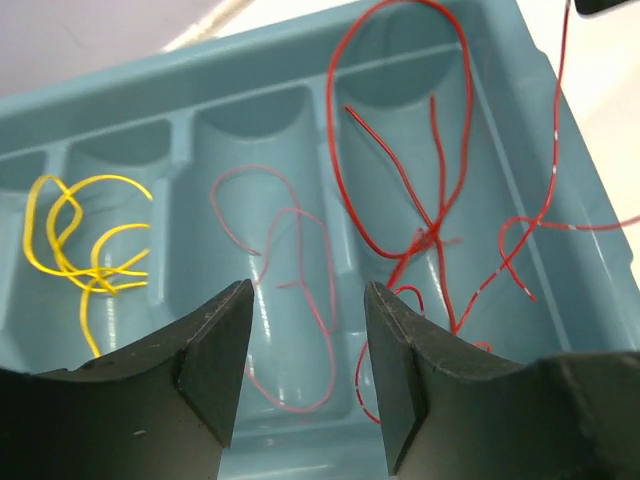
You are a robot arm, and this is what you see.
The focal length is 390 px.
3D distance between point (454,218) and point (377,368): 8.0 inches.
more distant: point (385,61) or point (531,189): Point (385,61).
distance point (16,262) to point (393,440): 12.0 inches.
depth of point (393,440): 3.6 inches.
